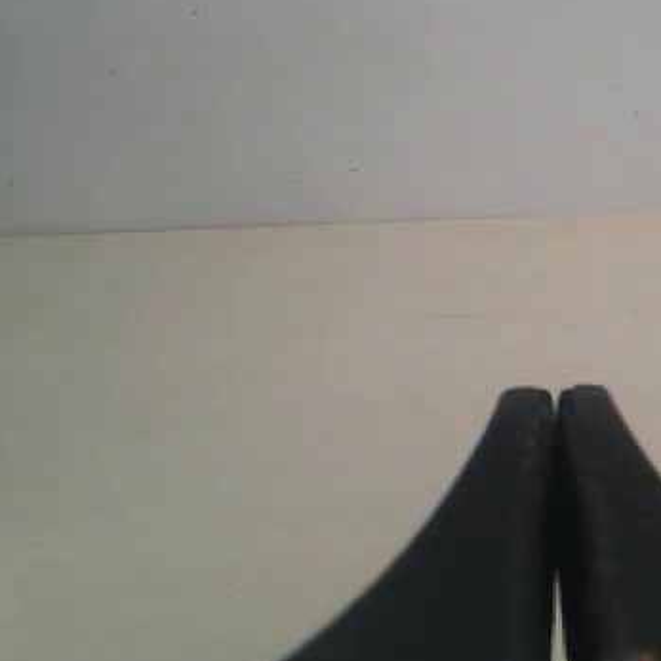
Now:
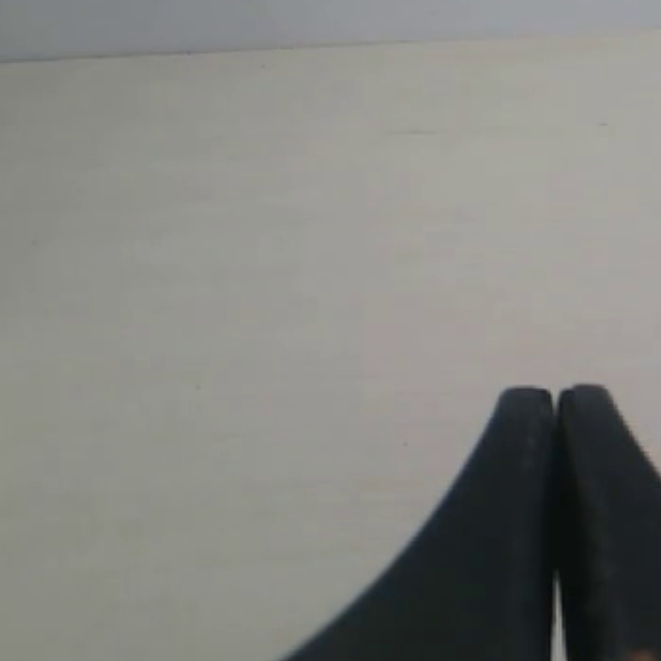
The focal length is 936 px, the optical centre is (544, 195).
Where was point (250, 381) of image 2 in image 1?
[287, 586]
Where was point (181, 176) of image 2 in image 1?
[228, 355]
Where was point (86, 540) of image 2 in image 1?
out of view
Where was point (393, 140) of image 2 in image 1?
[433, 320]
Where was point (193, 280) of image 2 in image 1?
[235, 471]
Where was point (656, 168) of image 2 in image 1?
out of view
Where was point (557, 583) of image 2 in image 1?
on the gripper
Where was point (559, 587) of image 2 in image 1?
on the gripper
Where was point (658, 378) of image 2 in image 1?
out of view
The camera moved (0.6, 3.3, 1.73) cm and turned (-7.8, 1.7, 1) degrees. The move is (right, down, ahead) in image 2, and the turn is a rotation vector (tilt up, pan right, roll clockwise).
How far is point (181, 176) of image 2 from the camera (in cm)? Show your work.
Match in image 1: (228, 355)
Lens distortion: small
With the camera's turn undone = (228, 355) rotated by (7.8, -1.7, -1) degrees = (203, 233)
Disparity in y = 233 - 176 = 57 px
Pixels from centre = 233 - 195 = 38 px
Depth = (focal length * move down - pixels from centre * move ahead) / disparity = (936 * 3.3 - 38 * 1.73) / 57 = (3088.8 - 65.74) / 57 = 3023.06 / 57 = 53.0 cm
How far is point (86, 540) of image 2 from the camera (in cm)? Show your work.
Match in image 1: out of view, so can't triangulate
Depth by eye ~ 33.0 cm
